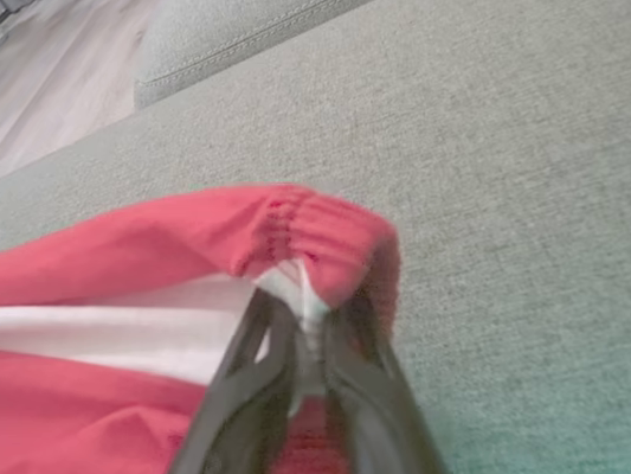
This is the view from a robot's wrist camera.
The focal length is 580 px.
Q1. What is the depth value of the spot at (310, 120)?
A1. 22.5 centimetres

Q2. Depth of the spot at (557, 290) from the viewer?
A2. 12.9 centimetres

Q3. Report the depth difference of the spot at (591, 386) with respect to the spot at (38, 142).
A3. -152.6 centimetres

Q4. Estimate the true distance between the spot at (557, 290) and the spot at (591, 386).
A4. 2.4 centimetres

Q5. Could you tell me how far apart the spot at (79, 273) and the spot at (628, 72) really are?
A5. 15.8 centimetres

